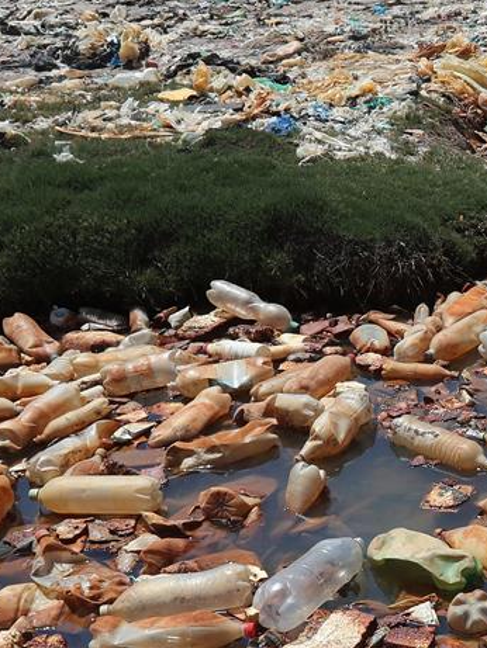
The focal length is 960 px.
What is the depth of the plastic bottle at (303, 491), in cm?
418.0
